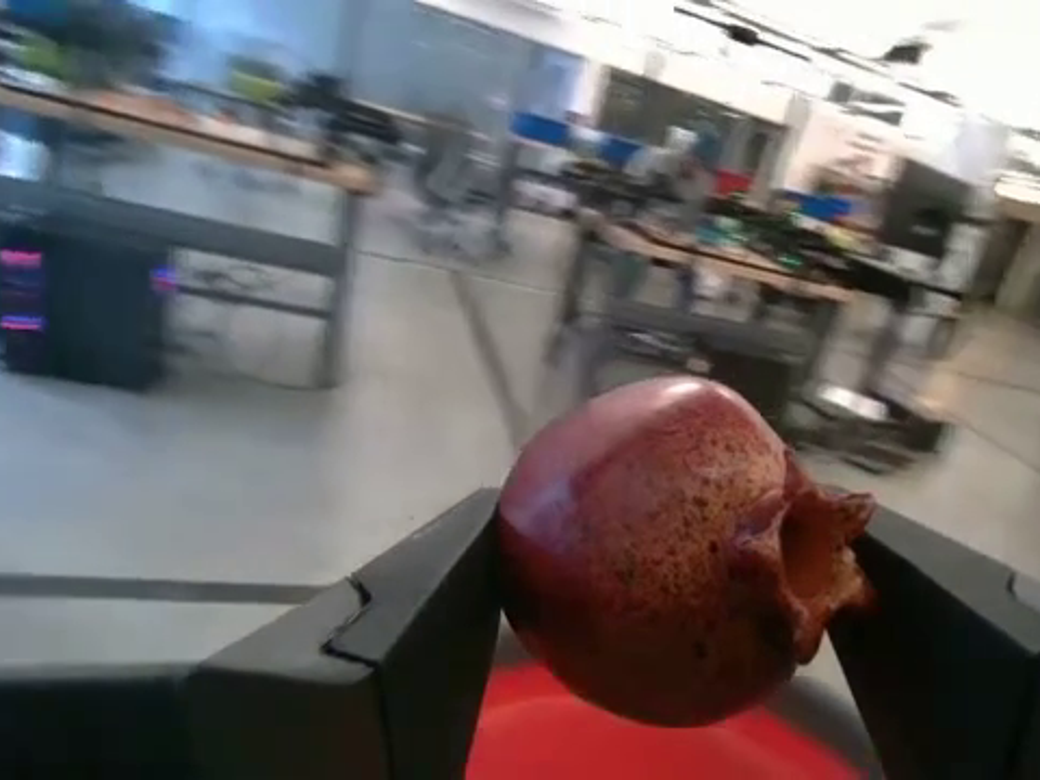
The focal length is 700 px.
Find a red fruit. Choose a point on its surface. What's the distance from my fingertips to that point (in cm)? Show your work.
Where the fingertips would meet: at (669, 508), depth ≈ 10.9 cm
Red fruit: at (681, 566), depth ≈ 7.9 cm
Forward = object depth − fingertip depth = 7.9 − 10.9 = -3.0 cm
Right of the fingertips ≈ -0.1 cm
Down from the fingertips ≈ 0.1 cm
Total distance = √(forward² + right² + down²) = √((-3.0)² + (-0.1)² + 0.1²) = 3.0 cm
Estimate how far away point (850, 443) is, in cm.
369.6
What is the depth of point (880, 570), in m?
0.082
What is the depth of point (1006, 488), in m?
3.537
